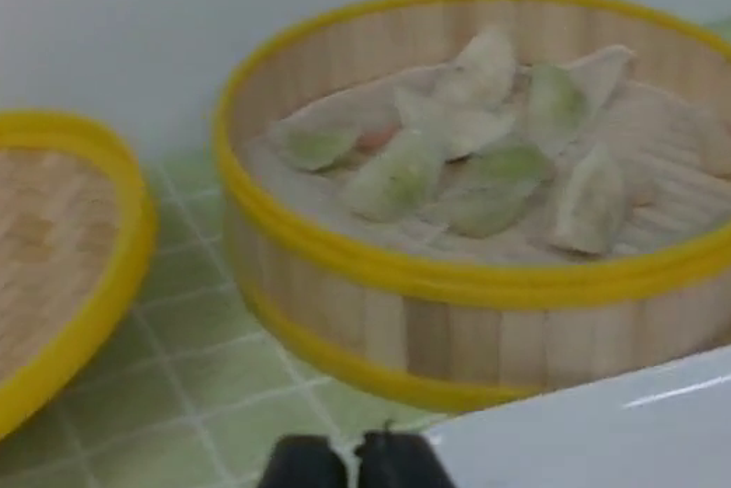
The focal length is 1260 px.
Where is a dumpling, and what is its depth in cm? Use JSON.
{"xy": [390, 188], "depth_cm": 56.3}
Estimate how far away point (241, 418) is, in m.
0.508
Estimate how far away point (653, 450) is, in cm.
47.4
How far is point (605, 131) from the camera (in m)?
0.616
